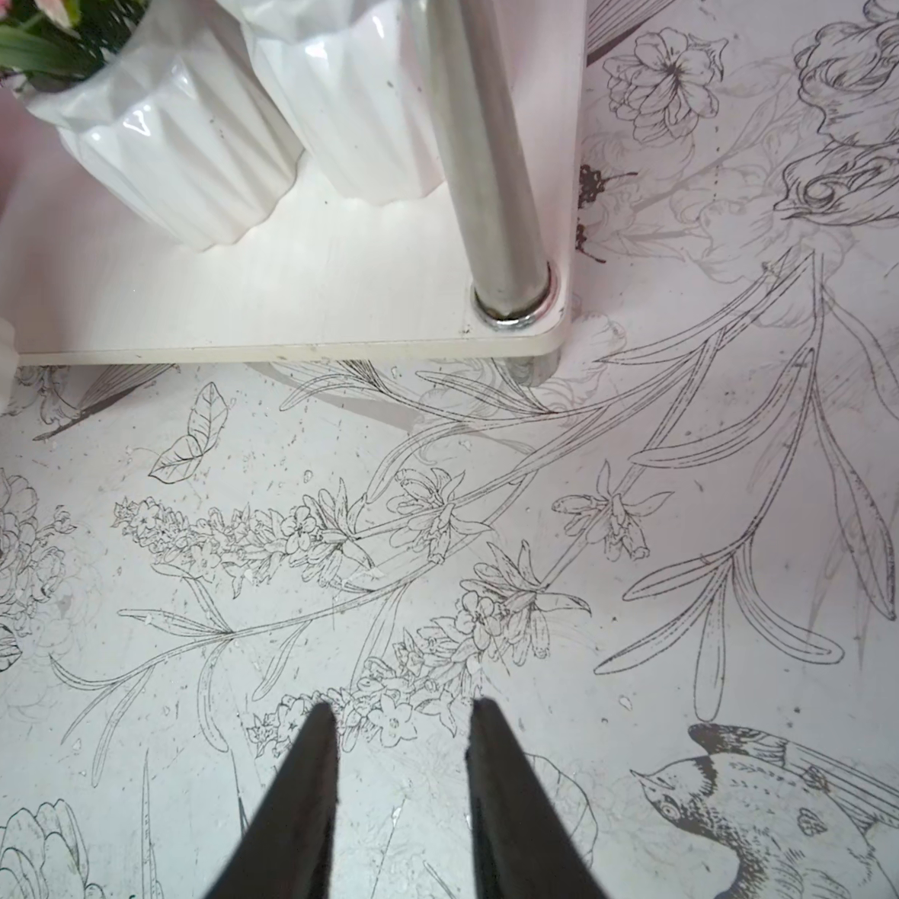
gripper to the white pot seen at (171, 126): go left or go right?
left
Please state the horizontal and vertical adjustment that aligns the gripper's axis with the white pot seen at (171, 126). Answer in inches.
left 3.4 inches, up 3.9 inches
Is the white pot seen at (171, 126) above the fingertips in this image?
yes
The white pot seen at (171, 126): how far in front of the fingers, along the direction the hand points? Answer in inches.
6.3 inches
